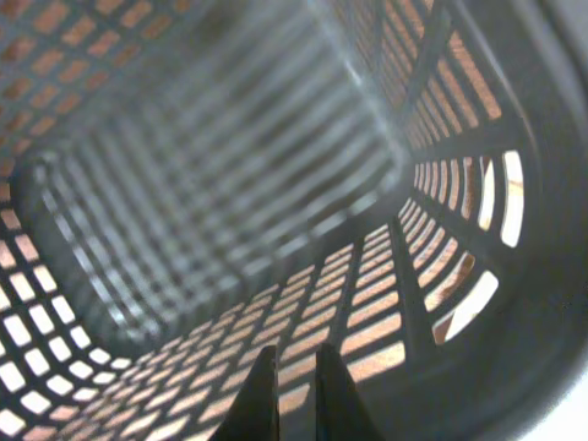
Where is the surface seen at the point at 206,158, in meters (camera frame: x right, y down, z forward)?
(-0.078, -0.056, 0.359)

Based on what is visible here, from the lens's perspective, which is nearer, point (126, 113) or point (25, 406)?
point (25, 406)

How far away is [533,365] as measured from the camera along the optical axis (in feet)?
0.27

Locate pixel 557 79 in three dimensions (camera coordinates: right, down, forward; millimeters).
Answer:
(49, -26, 72)

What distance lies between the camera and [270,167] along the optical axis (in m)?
0.34

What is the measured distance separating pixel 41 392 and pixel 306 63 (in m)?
0.35

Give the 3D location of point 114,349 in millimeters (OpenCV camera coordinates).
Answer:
(-181, 131, 405)

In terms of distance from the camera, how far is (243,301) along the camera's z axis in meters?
0.37

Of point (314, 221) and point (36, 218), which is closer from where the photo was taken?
point (314, 221)

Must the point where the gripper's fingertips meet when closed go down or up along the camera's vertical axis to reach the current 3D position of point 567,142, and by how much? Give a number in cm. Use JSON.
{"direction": "up", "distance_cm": 5.0}

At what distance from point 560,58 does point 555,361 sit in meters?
0.06

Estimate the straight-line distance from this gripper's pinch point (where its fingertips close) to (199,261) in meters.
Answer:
0.30

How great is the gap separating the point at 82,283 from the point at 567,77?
1.447 ft

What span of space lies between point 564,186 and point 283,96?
274mm

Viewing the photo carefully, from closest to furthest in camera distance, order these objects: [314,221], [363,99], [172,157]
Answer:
[363,99], [314,221], [172,157]

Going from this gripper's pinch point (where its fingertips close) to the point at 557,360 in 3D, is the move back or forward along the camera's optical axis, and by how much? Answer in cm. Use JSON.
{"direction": "back", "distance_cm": 1.9}

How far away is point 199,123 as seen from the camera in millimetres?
355

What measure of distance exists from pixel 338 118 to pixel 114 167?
22.1cm

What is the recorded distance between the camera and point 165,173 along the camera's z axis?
372 mm

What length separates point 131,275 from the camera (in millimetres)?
398

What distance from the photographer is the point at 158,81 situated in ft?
1.18

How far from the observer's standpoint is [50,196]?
1.342 ft

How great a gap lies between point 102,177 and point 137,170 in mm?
41

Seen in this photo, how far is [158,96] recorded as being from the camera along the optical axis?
362 millimetres

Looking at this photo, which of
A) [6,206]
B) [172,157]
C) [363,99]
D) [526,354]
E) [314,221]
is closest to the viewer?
[526,354]

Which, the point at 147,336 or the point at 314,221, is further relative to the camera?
the point at 147,336

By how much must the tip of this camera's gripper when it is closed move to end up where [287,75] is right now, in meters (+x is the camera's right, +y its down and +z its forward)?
(-0.008, -0.154, 0.233)
